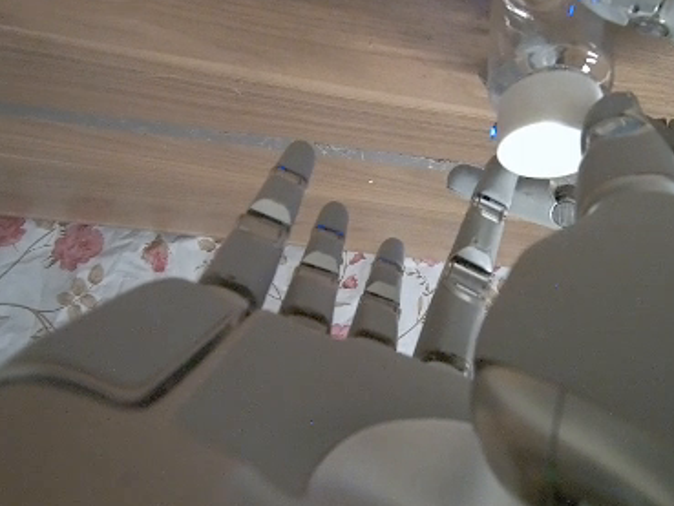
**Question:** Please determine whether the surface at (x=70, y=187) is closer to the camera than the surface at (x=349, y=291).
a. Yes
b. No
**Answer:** a.

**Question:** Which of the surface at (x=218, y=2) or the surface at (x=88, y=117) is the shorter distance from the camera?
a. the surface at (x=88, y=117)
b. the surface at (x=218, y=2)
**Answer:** b.

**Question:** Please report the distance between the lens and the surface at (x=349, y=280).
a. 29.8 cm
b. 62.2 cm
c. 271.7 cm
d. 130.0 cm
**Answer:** b.

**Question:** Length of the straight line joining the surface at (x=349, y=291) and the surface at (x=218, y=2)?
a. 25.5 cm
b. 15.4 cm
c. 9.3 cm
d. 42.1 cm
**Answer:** d.

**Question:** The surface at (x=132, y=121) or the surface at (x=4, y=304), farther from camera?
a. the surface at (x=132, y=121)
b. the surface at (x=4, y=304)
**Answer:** b.

